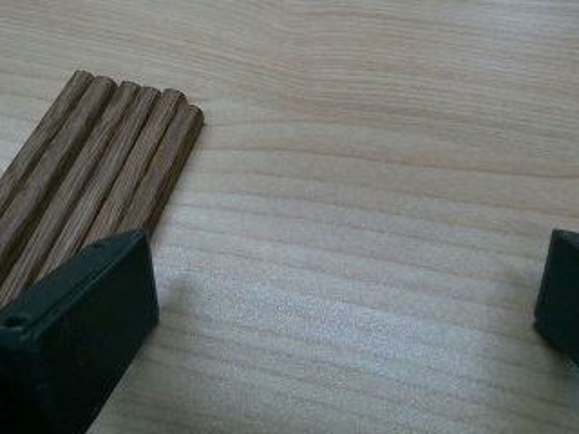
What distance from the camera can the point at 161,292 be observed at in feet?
0.330

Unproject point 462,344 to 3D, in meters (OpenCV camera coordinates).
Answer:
(0.041, 0.030, 0.091)

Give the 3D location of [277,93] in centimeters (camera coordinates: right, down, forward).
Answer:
(-0.4, -4.1, 12.9)

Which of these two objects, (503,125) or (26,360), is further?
(503,125)

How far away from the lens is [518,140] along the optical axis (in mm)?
116

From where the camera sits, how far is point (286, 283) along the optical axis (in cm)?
10.0

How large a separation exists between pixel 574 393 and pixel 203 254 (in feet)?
0.308

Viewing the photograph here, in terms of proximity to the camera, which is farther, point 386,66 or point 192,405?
point 386,66

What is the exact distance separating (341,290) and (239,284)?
2.6 cm

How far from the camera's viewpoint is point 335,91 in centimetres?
12.8

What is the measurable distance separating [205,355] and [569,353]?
77 millimetres

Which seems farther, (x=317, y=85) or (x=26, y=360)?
(x=317, y=85)

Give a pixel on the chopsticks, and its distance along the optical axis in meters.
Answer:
(80, 190), 0.108 meters

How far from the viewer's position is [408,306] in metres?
0.096

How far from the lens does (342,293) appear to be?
0.098m

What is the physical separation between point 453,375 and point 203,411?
2.24 inches

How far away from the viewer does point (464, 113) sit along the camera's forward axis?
0.399ft

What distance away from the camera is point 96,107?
0.121 metres
